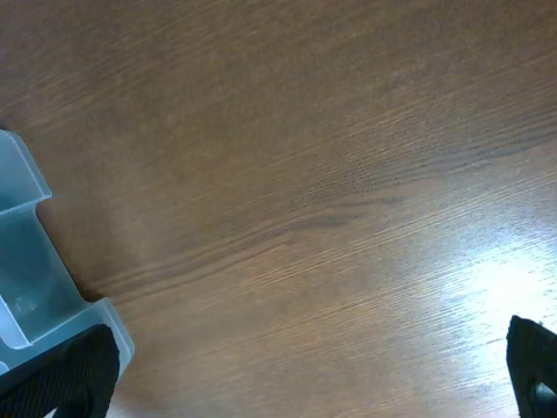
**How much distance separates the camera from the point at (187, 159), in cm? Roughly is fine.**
Approx. 32 centimeters

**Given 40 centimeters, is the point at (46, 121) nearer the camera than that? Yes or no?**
Yes

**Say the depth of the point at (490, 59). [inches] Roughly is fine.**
Approx. 11 inches

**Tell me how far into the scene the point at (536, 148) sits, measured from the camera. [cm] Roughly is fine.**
Approx. 29 centimeters

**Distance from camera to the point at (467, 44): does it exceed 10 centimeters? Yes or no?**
Yes

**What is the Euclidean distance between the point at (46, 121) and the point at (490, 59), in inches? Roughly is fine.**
Approx. 14 inches

